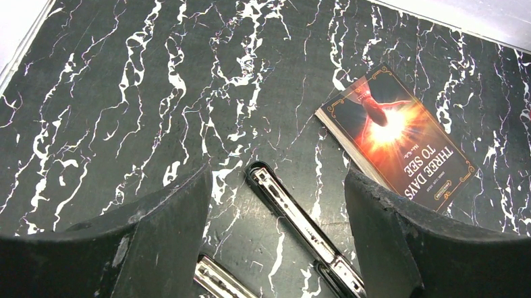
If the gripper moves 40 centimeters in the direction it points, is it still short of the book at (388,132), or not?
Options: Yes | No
No
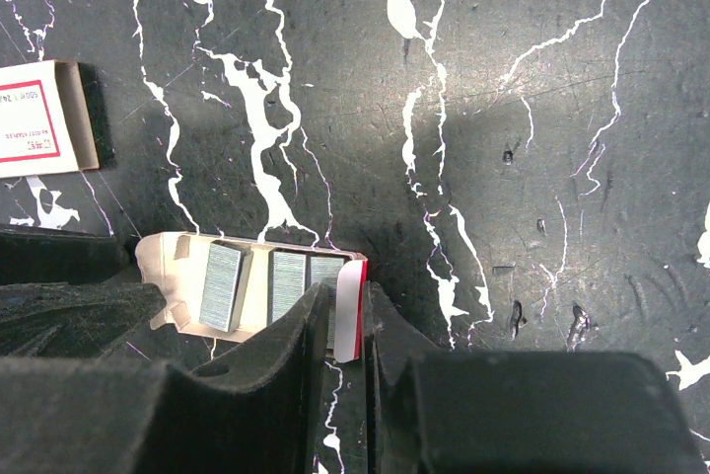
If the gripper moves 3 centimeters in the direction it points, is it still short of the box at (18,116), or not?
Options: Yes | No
Yes
